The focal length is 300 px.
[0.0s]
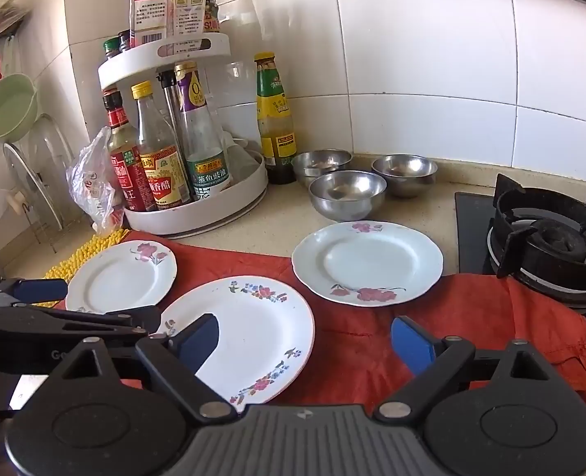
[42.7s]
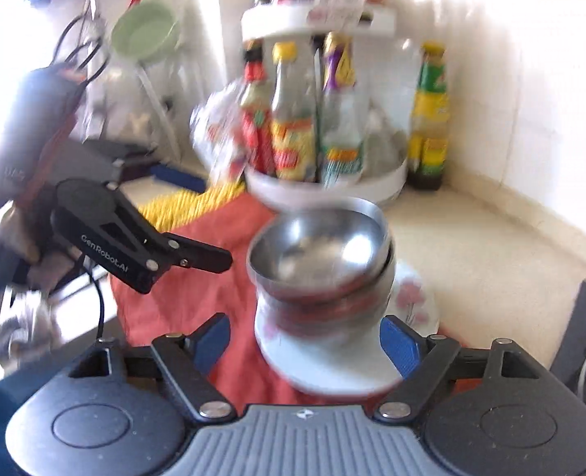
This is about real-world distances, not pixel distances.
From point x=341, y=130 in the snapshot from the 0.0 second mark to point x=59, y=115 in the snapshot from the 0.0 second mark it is 62 cm.
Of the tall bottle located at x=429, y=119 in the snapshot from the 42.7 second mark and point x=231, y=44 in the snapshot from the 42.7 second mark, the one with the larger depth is point x=231, y=44 in the snapshot from the 42.7 second mark.
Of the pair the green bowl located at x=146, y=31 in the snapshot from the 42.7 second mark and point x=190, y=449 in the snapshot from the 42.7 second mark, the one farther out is the green bowl located at x=146, y=31 in the snapshot from the 42.7 second mark.
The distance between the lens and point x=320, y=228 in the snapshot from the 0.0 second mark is 45 cm.
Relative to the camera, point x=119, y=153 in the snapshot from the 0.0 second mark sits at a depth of 42 cm.
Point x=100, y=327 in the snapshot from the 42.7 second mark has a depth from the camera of 33 cm.
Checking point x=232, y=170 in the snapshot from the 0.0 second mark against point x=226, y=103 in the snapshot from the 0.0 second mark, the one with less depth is point x=232, y=170 in the snapshot from the 0.0 second mark.
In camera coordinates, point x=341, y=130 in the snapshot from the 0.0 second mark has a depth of 59 cm.
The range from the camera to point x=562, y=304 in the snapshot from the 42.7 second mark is 28 cm.
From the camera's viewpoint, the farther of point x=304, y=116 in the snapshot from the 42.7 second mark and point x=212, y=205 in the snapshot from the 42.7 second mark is point x=212, y=205 in the snapshot from the 42.7 second mark.
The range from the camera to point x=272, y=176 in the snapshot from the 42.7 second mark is 50 cm.
